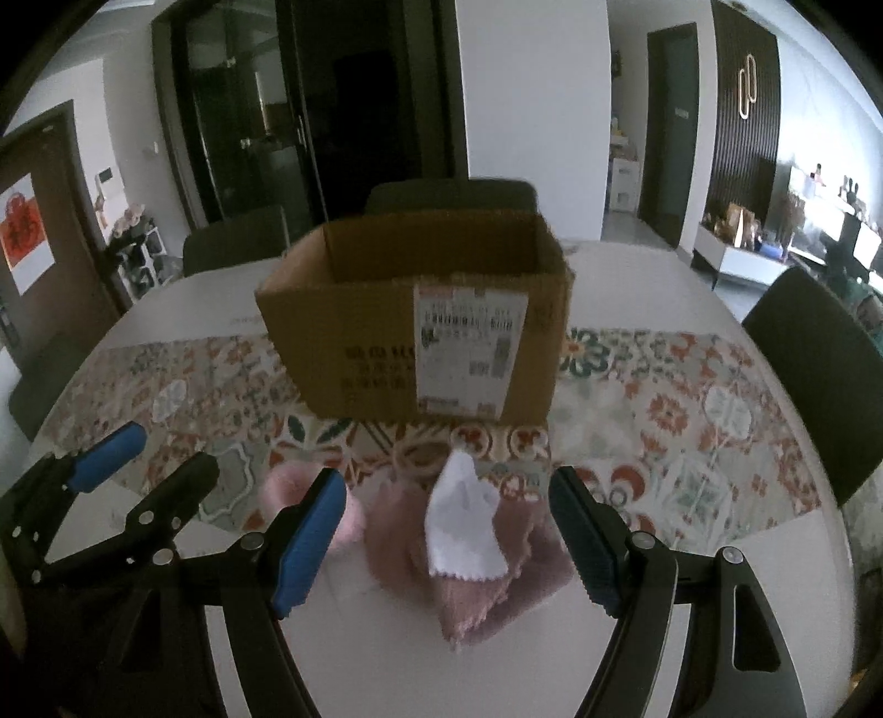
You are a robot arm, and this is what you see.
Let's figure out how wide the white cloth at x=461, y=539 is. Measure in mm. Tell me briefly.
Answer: Looks like 50mm.
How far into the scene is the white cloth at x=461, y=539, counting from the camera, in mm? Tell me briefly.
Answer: That's 203mm.
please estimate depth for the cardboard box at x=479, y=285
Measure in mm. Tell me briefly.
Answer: It's roughly 206mm from the lens.
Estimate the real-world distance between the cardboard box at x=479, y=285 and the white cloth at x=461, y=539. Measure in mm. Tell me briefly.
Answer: My estimate is 162mm.
